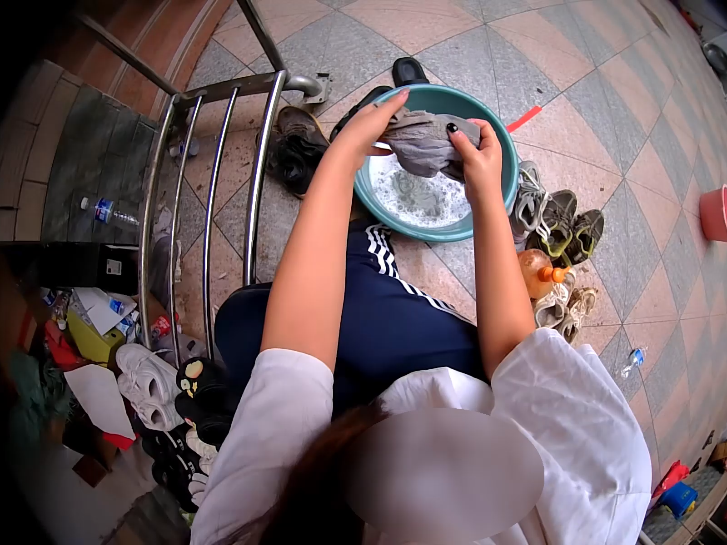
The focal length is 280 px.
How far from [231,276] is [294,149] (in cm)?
42.6

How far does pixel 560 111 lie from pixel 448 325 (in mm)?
1017

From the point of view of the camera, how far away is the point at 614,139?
74.0 centimetres

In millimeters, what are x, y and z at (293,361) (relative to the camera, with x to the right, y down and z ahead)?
(-62, 77, 229)

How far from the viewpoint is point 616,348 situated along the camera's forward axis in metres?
0.762

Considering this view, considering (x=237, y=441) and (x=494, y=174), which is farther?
(x=494, y=174)

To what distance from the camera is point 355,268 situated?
36.7 cm

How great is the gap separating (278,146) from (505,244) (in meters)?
0.662

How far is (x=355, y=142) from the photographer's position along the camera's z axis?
0.920 ft

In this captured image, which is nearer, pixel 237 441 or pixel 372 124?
pixel 237 441

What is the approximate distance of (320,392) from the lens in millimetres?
224

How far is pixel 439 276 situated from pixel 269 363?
0.620 m

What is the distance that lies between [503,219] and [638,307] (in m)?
1.133

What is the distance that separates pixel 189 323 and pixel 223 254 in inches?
10.85

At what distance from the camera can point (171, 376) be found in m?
0.548

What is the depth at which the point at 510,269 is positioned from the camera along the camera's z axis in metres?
0.312

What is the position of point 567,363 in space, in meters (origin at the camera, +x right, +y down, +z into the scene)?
(0.189, 0.085, 0.198)

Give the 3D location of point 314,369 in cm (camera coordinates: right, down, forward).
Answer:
(-4.5, 8.6, 23.5)

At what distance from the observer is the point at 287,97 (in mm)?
777

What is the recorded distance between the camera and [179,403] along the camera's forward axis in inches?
20.70
